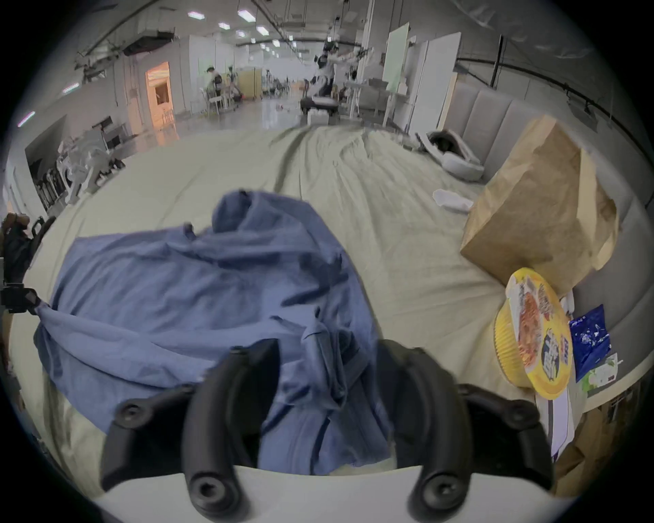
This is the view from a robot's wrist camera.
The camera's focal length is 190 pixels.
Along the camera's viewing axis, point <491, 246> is 21.5 cm out.
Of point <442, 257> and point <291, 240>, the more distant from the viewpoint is point <442, 257>.
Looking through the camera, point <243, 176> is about 34.2 cm away.
